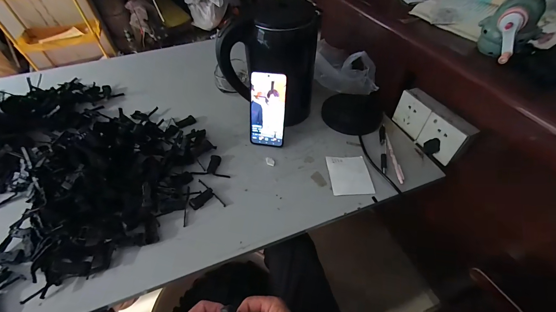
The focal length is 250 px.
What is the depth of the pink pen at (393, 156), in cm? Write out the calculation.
Opposite edges: (385, 132), (402, 184)
Actual size parallel to the image plane ≈ 11.8 cm
Size in the image = sqrt((402 - 385)^2 + (184 - 132)^2) = 55 px
Distance from the camera = focal length * actual size / size in the image = 250 * 11.8 / 55 = 53.6 cm
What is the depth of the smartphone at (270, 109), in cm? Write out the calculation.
Opposite edges: (269, 73), (266, 145)
Actual size parallel to the image plane ≈ 15.4 cm
Size in the image = sqrt((269 - 266)^2 + (145 - 73)^2) = 72 px
Distance from the camera = focal length * actual size / size in the image = 250 * 15.4 / 72 = 53.5 cm
